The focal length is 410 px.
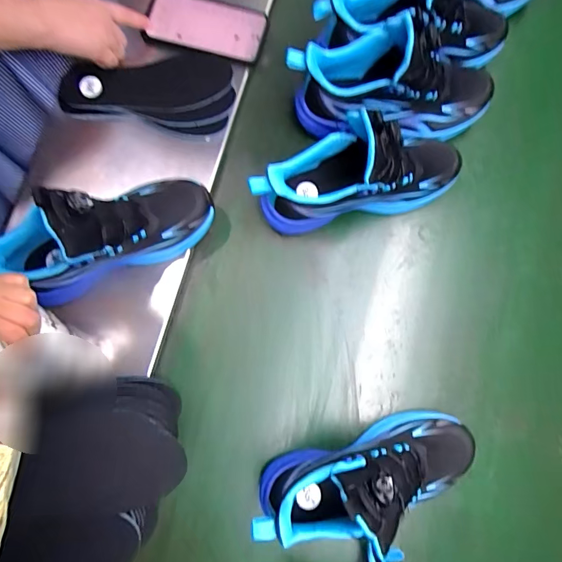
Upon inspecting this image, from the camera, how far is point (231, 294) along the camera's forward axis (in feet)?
1.754

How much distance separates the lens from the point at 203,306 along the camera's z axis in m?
0.529

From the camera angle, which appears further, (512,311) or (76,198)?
(512,311)

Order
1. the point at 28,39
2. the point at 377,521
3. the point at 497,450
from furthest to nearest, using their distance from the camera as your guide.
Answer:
1. the point at 497,450
2. the point at 28,39
3. the point at 377,521

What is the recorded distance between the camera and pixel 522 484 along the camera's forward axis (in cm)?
48.8

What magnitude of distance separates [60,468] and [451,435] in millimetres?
401

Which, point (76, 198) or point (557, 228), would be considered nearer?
point (76, 198)

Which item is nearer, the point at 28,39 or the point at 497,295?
the point at 28,39

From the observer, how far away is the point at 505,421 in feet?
1.665

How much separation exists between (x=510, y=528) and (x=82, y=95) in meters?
0.747

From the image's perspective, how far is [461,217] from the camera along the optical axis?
539 millimetres

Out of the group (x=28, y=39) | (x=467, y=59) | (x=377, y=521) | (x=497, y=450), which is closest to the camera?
(x=377, y=521)

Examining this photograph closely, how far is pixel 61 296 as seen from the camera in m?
0.475

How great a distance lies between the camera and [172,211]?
0.469 meters

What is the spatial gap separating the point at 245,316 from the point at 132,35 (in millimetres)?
401

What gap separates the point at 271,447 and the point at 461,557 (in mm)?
253

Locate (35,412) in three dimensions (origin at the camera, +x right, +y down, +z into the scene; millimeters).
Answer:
(-231, 124, 383)

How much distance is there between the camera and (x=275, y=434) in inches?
19.81

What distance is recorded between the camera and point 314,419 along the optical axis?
1.651 ft

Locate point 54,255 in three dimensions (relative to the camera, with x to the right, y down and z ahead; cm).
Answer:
(-26.6, -3.0, 47.7)

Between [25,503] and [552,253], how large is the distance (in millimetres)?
651

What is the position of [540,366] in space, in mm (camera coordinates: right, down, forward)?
(331, 110, 521)

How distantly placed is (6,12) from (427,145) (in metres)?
0.485
